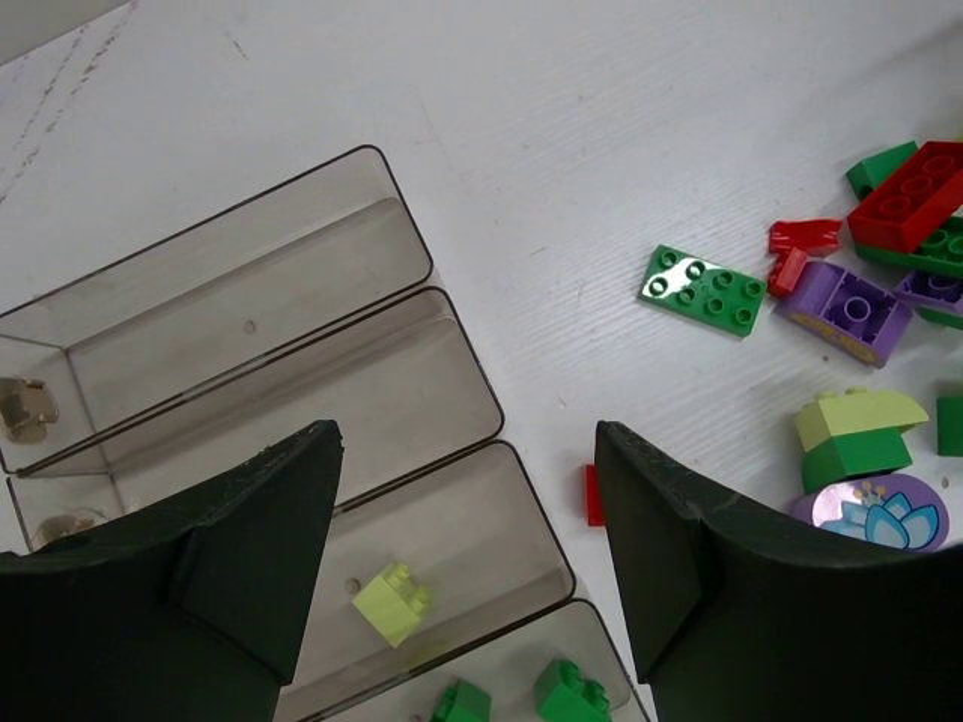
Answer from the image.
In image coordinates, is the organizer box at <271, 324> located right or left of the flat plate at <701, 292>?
left

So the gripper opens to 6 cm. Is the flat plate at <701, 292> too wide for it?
no

